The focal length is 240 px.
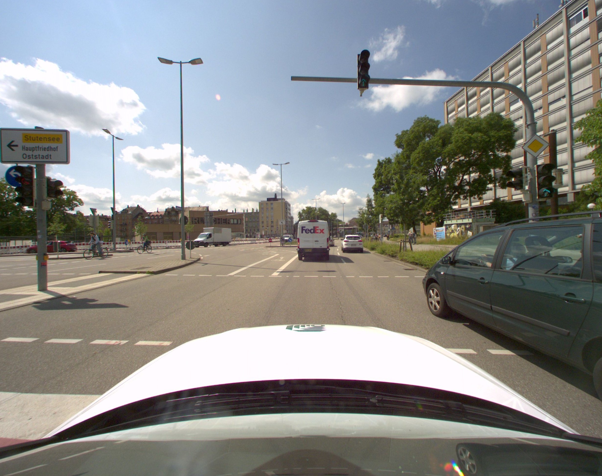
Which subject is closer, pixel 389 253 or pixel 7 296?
pixel 7 296

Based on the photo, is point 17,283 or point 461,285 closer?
point 461,285

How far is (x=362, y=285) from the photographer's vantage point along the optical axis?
751 cm

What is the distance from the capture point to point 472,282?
3.47 m

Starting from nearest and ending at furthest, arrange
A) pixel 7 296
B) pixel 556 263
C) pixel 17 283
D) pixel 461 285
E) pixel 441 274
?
pixel 556 263, pixel 461 285, pixel 441 274, pixel 7 296, pixel 17 283

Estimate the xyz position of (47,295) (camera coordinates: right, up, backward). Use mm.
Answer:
(-6500, -1455, -6162)

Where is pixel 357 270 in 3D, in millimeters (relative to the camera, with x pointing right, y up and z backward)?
(2562, -1427, -10772)

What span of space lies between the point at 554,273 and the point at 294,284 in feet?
19.8

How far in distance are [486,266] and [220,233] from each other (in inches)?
1523

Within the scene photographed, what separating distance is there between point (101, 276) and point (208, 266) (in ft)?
13.9

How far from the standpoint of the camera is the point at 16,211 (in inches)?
2655

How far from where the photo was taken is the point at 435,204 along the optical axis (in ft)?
109

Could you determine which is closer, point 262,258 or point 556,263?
point 556,263

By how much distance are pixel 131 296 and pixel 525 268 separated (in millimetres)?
8072

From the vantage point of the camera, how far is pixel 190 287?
732 centimetres

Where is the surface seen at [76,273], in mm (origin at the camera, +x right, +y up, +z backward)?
(-9600, -1467, -10259)

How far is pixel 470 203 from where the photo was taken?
58989 mm

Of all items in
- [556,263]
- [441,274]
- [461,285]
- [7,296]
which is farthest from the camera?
[7,296]

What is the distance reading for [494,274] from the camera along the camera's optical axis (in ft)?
10.2

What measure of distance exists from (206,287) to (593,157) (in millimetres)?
13669

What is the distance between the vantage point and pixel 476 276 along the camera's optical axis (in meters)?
3.39

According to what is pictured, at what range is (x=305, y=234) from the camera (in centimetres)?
1441

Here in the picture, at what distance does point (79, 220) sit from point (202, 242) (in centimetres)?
6874
